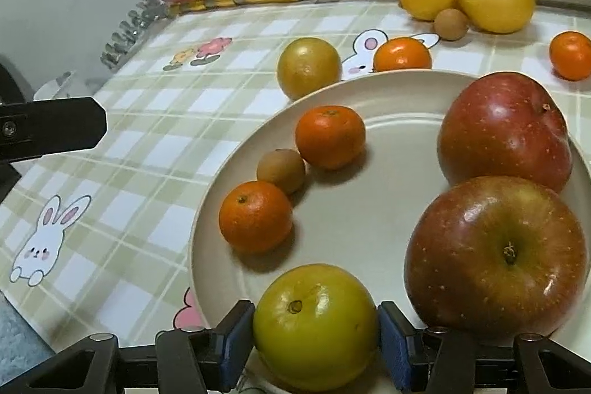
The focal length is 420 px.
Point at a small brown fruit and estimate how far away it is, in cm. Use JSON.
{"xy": [281, 172], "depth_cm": 22.4}
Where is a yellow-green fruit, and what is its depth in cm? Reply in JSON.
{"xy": [315, 326], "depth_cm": 12.6}
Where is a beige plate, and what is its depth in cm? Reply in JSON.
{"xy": [381, 208], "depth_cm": 21.5}
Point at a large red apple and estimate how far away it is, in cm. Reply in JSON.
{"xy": [496, 250], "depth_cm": 11.9}
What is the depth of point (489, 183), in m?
0.13
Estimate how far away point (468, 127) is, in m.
0.16
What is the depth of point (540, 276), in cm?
11.3
